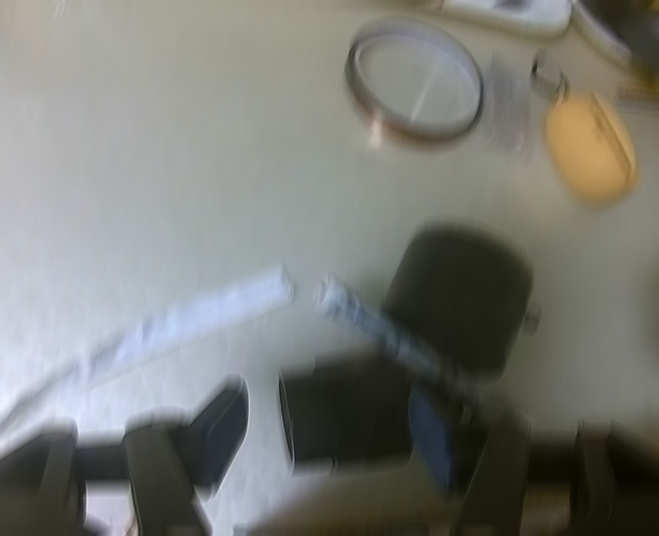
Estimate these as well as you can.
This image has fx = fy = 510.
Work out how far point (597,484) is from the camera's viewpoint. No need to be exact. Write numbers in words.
Sixty-nine millimetres.
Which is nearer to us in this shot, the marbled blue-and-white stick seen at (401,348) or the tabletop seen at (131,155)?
The marbled blue-and-white stick.
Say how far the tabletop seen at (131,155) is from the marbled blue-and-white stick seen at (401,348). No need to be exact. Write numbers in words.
One hundred sixty-one millimetres.
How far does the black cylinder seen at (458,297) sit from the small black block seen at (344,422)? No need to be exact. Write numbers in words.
Sixty-three millimetres.
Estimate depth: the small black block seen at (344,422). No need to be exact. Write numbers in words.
One hundred seventy-two millimetres.
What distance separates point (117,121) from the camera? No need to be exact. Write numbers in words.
Two hundred thirty-nine millimetres.
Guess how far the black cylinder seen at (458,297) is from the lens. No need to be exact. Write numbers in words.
One hundred eighty-four millimetres.
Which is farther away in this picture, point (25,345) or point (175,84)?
Point (175,84).
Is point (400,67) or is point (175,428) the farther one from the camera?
Point (400,67).
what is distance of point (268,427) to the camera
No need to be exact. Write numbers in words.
Two hundred five millimetres.
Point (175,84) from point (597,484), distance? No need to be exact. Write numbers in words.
Two hundred sixty-three millimetres.
